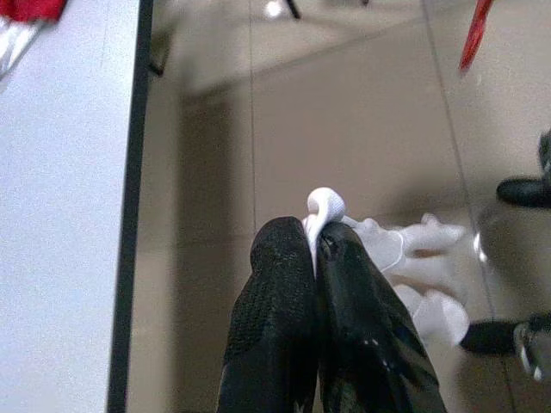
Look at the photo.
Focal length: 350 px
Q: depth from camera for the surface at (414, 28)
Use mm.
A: About 980mm.
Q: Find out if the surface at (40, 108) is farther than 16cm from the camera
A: yes
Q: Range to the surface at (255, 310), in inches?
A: Close to 2.4in.
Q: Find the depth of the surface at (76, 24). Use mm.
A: Its depth is about 364mm.
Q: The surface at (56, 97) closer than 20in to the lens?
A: yes
